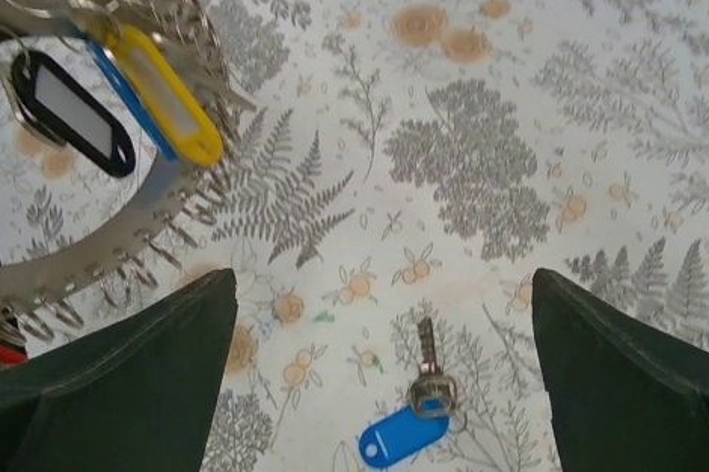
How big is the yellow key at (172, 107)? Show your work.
Actual size ≈ 4.6 cm
Opposite edges: (118, 33), (213, 164)
Size in the image = √((213 - 118)² + (164 - 33)²) = 162 px
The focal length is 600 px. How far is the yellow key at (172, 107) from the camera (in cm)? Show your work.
Distance from the camera = focal length · actual size / size in the image = 600 · 4.6 / 162 = 17.0 cm
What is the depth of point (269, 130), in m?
0.409
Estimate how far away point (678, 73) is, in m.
0.364
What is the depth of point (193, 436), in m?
0.118
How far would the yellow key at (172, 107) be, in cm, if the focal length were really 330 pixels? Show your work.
Distance from the camera = focal length · actual size / size in the image = 330 · 4.6 / 162 = 9.4 cm
